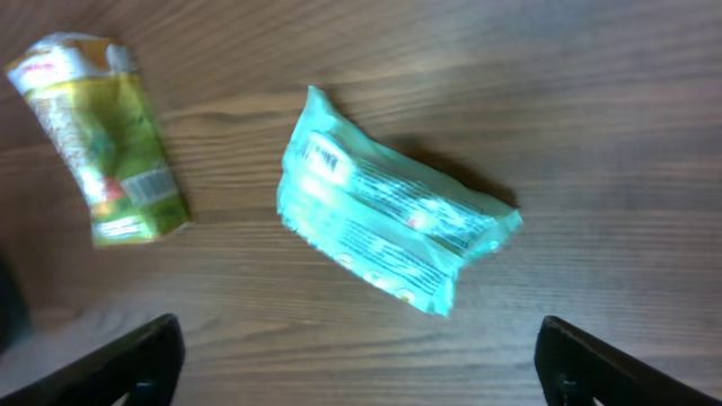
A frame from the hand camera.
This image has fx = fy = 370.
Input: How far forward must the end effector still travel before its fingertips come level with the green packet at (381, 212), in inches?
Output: 3.5 in.
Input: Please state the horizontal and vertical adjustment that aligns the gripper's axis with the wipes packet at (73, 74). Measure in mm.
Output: 168 mm to the left; 50 mm up.
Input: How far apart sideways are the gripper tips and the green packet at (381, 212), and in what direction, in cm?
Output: 1.1 cm to the right.
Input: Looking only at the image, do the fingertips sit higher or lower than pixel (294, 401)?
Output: Higher.
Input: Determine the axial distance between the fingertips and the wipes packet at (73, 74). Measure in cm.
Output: 15.2 cm.
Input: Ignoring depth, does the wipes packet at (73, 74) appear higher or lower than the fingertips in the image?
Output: Higher.
